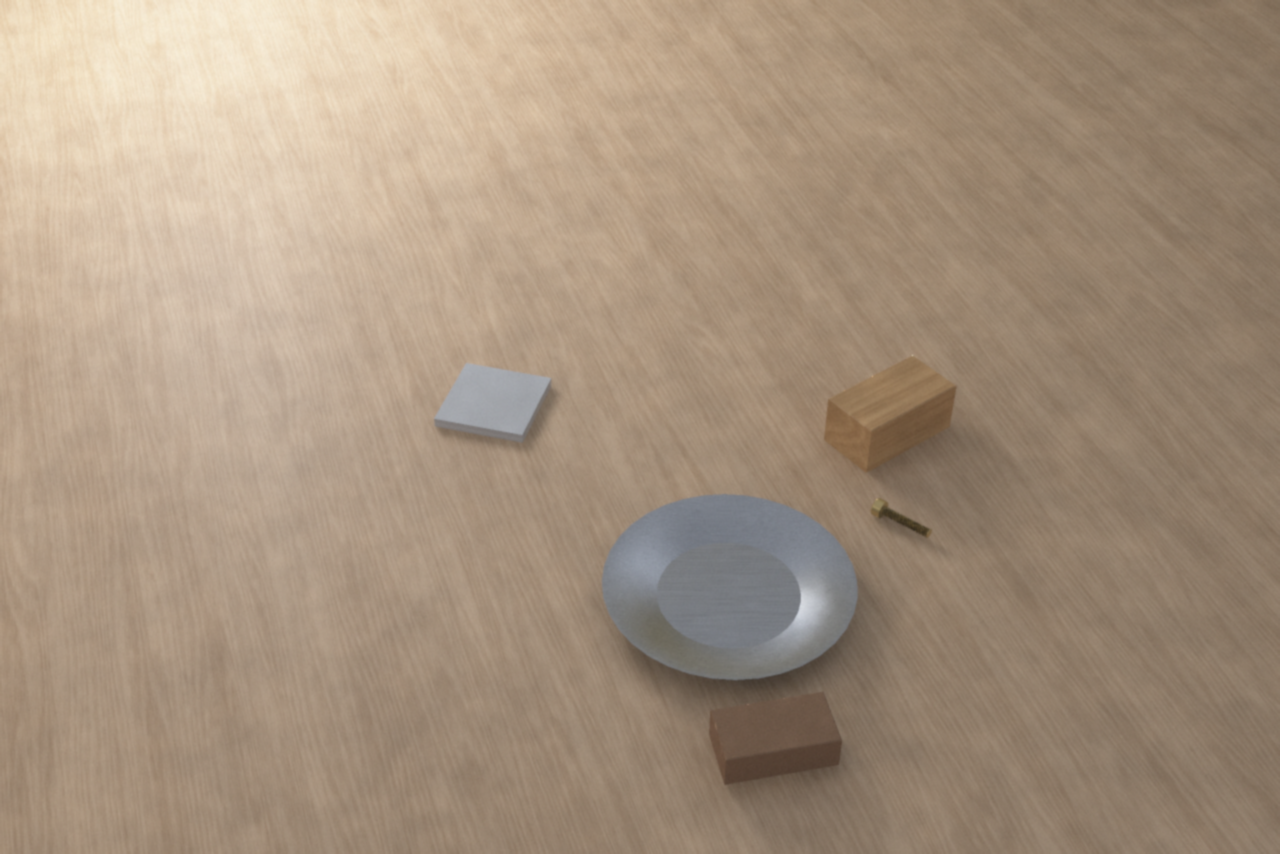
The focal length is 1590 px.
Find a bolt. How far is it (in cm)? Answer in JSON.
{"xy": [895, 516], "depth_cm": 128.6}
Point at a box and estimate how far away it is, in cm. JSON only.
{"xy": [774, 738], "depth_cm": 109.3}
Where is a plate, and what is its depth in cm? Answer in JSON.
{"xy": [729, 586], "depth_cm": 123.5}
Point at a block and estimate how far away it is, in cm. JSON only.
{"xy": [889, 413], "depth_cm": 132.6}
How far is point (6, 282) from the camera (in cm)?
154.9
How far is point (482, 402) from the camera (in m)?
1.397
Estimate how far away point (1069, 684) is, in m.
1.166
